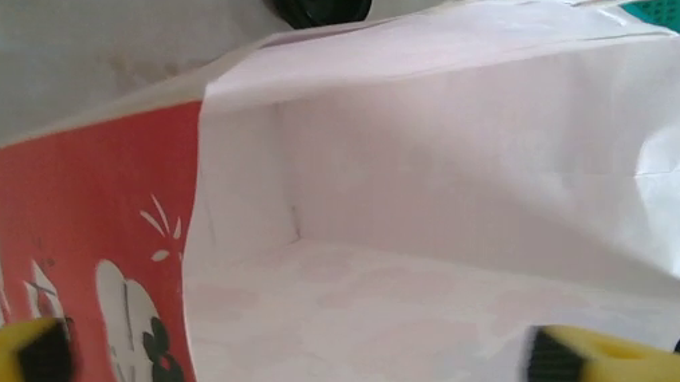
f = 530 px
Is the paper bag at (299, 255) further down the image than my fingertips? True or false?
false

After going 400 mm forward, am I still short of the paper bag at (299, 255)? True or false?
false

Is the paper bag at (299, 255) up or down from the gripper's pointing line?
down

